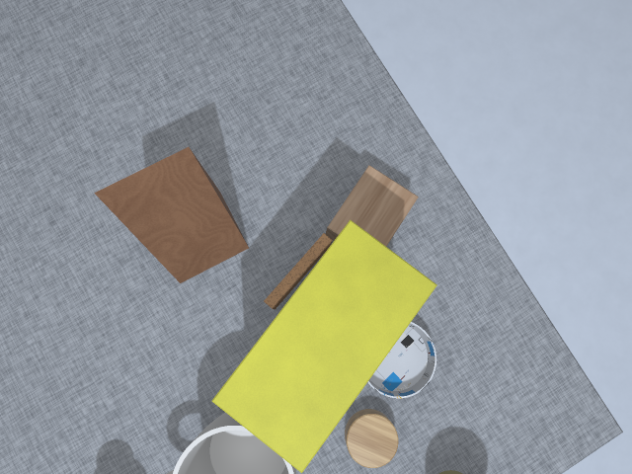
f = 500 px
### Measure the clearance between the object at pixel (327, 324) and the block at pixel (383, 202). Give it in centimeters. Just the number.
0.9

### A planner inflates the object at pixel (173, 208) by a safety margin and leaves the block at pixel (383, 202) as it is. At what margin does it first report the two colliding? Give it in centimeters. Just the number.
7.3

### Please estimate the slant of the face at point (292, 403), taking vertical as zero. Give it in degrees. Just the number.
90

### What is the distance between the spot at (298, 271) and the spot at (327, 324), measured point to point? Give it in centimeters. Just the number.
13.6

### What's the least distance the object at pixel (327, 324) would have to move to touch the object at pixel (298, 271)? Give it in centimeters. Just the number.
0.6

